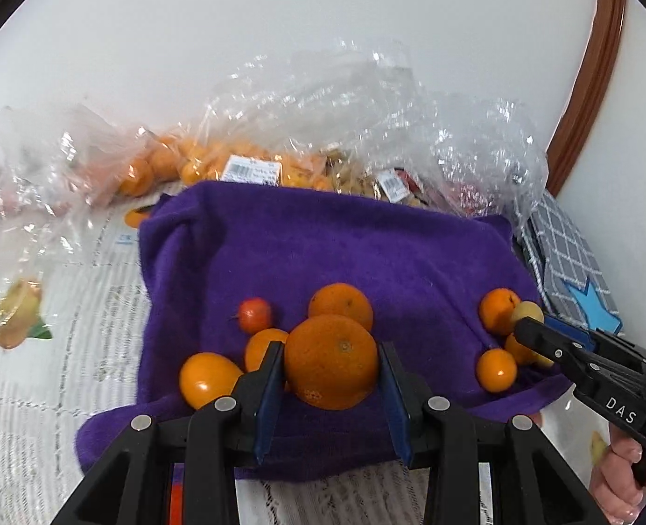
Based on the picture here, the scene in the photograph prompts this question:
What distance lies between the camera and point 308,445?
0.341 feet

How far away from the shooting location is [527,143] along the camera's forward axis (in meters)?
0.272

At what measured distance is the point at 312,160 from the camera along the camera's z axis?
0.303 metres

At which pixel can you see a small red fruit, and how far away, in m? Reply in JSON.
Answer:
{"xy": [256, 314], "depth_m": 0.163}

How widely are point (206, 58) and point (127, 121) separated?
131mm

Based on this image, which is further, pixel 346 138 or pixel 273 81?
pixel 346 138

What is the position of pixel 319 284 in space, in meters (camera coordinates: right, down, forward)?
(-0.002, 0.017, 0.219)

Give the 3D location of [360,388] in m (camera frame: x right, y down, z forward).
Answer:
(0.014, 0.047, 0.099)

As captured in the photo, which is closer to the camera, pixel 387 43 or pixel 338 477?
pixel 338 477

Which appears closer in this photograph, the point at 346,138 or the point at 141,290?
the point at 141,290

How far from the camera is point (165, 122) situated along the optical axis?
0.965 feet

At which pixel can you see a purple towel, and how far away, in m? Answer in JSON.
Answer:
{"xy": [335, 241], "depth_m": 0.262}

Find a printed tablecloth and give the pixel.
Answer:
(32, 349)

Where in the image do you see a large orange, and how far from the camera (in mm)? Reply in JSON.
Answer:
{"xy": [331, 360], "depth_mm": 98}

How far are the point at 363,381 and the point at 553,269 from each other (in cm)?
36.6

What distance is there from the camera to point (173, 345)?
132mm

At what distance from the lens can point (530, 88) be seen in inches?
14.93

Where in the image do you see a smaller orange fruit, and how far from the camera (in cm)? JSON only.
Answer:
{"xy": [207, 377], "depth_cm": 11.9}

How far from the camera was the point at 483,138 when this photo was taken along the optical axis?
11.82 inches

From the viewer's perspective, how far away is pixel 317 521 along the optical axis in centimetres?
10.3

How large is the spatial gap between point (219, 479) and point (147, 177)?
11.49 inches

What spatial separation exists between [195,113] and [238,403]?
0.341 m
